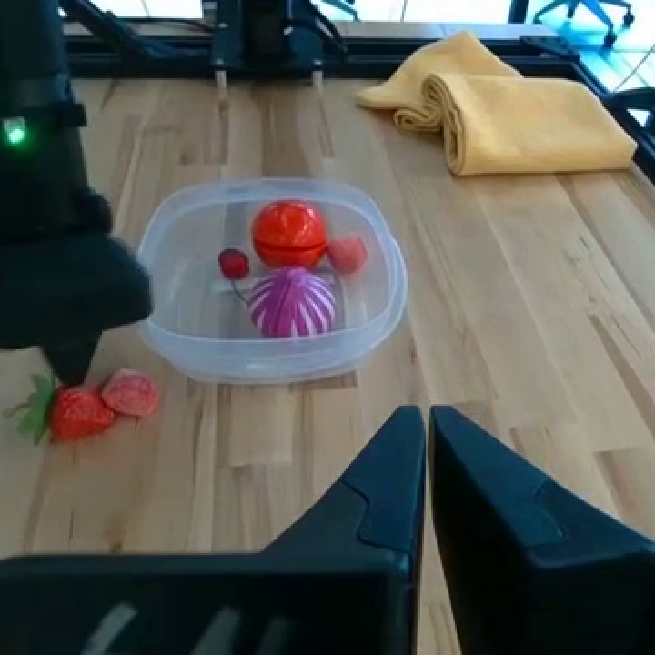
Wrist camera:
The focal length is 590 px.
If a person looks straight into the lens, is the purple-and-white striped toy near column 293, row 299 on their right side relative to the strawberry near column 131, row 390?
no
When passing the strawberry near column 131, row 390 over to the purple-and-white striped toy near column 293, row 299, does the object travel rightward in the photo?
yes
